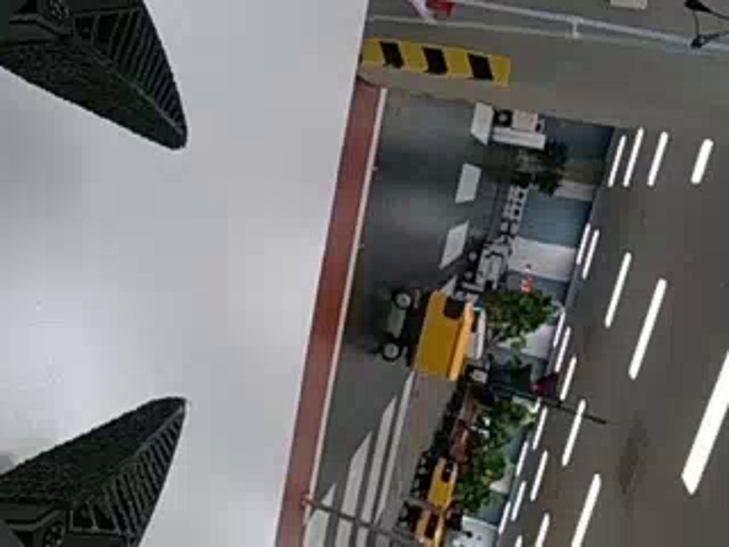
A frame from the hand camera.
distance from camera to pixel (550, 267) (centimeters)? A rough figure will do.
~1425 cm
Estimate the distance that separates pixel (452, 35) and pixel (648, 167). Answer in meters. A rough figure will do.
~7.79 m
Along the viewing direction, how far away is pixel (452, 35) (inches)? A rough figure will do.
~76 in
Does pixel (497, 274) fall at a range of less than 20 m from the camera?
Yes
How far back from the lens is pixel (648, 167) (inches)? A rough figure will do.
~324 in
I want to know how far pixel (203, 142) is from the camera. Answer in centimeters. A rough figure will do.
~34 cm
